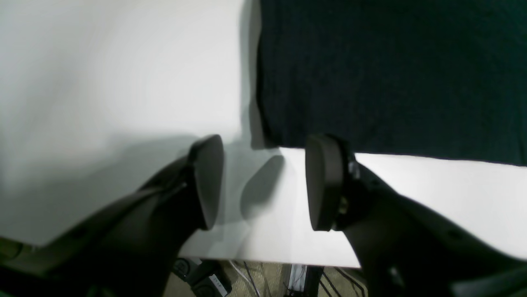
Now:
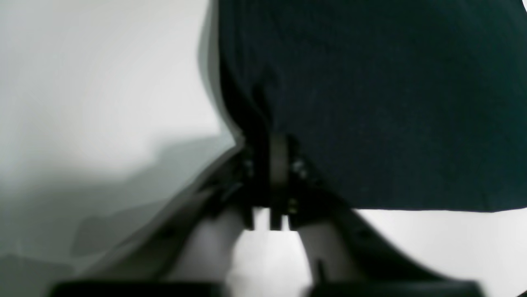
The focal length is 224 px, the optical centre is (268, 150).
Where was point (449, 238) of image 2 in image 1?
[466, 190]
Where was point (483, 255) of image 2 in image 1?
[504, 208]
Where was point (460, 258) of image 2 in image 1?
[478, 209]
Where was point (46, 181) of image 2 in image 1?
[136, 140]
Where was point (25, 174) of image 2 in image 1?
[122, 135]
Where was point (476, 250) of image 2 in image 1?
[496, 202]
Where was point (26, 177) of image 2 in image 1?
[123, 137]
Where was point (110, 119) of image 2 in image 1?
[174, 94]
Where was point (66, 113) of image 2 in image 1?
[144, 92]
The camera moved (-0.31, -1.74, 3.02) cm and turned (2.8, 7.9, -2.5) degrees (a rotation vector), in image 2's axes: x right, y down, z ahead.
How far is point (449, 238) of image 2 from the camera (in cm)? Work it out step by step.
Same point in image 1: (466, 190)
Lens distortion: small
Without the rotation = (466, 190) rotated by (-2.8, -7.9, 2.5) degrees = (416, 204)
Disparity in y = 204 - 238 = -34 px
Pixels from centre = 204 - 150 = 54 px
Depth = (focal length * move down - pixels from centre * move ahead) / disparity = (224 * (-1.74) - 54 * 3.02) / (-34) = (-389.76 - 163.08) / (-34) = -552.84 / (-34) = 16.3 cm
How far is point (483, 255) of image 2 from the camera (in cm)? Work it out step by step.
Same point in image 1: (504, 208)
Lens distortion: too large to triangulate
Estimated depth ~ 16.8 cm
